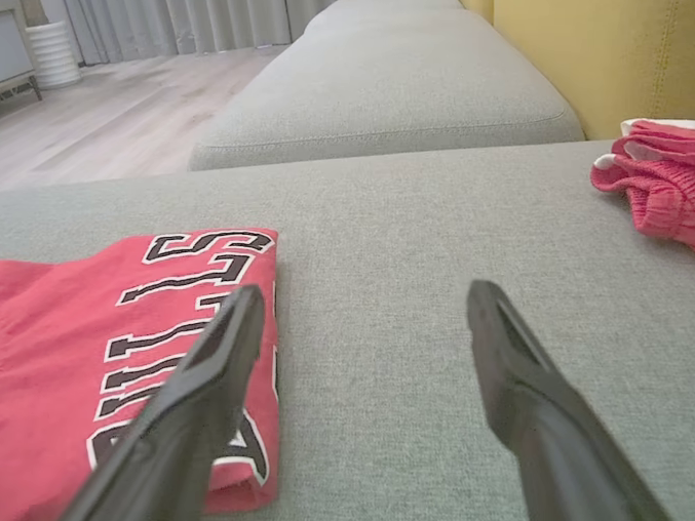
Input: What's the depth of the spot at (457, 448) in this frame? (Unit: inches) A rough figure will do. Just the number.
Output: 8
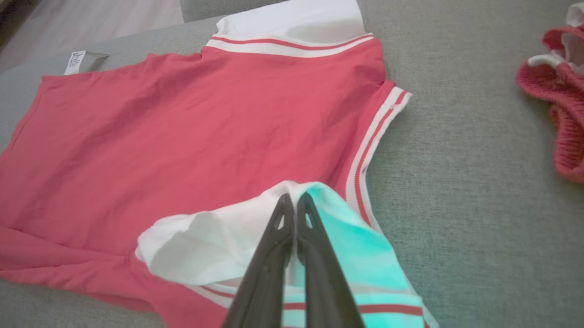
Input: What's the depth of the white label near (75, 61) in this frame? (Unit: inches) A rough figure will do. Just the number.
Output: 12
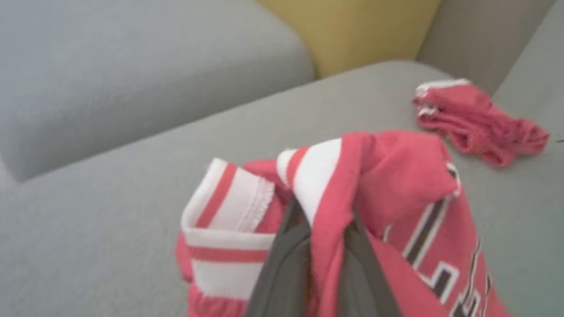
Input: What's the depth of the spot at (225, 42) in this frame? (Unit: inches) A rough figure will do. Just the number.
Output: 23
